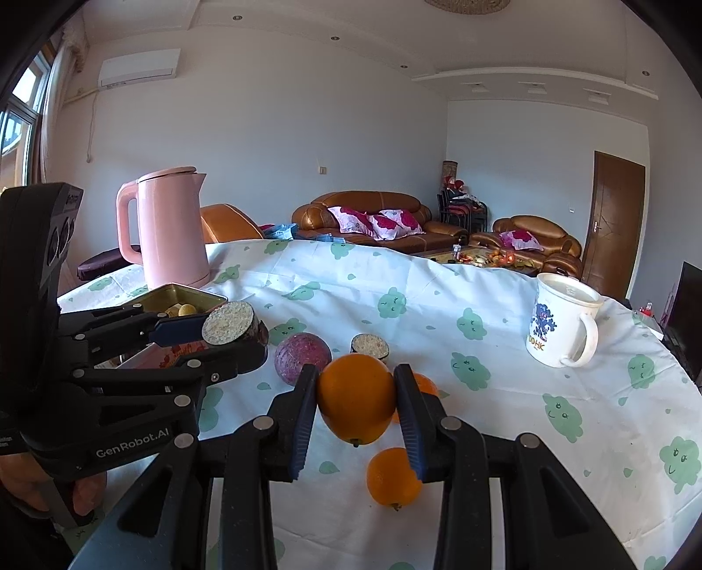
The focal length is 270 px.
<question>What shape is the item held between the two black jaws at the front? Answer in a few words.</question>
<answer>Round, like a ball</answer>
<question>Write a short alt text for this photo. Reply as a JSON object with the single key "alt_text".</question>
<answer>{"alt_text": "Black grippers over a table with a patterned white cloth, one holding an orange fruit, with a living room behind."}</answer>
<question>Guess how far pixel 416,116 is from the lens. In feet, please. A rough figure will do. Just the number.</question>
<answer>11</answer>
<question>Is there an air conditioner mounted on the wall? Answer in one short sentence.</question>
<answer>Yes, a white air conditioner is mounted high on the wall at the left.</answer>
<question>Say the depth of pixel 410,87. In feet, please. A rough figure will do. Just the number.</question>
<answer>10</answer>
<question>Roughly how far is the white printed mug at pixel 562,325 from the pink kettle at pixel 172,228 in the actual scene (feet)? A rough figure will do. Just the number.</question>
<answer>2</answer>
